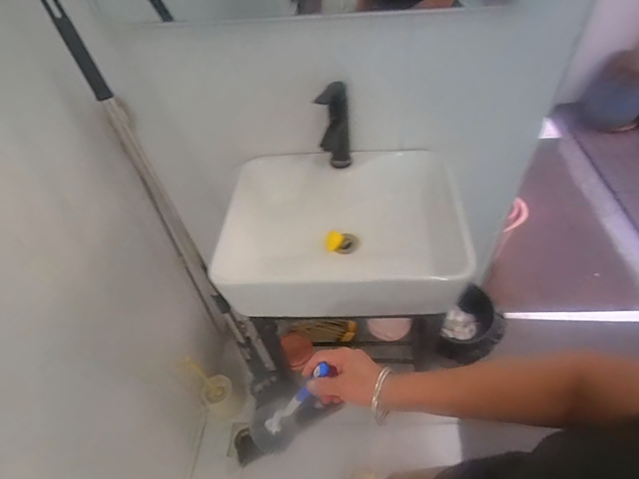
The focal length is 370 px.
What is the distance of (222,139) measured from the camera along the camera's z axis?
1.002 metres

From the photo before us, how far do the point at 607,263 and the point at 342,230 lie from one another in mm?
1382

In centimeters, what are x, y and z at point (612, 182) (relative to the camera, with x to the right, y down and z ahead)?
(151.0, -29.4, 178.4)

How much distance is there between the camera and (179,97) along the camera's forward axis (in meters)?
0.896

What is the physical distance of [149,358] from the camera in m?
1.210

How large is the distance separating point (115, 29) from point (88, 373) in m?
0.850

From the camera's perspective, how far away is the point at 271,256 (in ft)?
2.894

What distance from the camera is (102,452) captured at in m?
1.045

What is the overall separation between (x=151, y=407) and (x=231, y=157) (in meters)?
0.824

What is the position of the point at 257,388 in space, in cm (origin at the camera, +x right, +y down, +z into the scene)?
(-18.1, 43.9, 111.7)

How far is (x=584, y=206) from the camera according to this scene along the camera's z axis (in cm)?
166.7

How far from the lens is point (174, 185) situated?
1.026 metres

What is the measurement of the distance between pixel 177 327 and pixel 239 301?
627mm

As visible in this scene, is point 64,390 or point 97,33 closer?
point 97,33

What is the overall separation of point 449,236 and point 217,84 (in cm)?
64.5

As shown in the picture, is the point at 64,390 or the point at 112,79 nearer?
the point at 112,79

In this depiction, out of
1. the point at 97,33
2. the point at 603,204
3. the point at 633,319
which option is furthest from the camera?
the point at 603,204

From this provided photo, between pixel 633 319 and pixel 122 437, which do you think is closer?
pixel 122 437

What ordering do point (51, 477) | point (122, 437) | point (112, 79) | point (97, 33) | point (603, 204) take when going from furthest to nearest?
point (603, 204) > point (122, 437) > point (51, 477) > point (112, 79) > point (97, 33)

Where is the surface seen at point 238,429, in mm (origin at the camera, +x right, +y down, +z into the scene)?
(-304, 717, 1443)

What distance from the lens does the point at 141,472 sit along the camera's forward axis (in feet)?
3.700

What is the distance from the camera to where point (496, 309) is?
1.182 meters

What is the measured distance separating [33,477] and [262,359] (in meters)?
0.542
